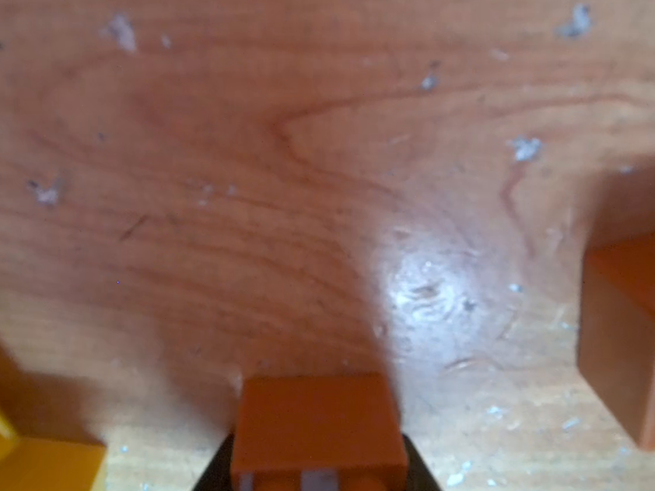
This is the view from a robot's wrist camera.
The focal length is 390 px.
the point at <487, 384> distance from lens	3.7 inches
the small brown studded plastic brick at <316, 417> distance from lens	3.1 inches
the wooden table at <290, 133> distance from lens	2.4 inches
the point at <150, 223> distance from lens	2.6 inches
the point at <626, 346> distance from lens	2.9 inches
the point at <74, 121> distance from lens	2.3 inches
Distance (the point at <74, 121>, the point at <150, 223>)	0.7 inches
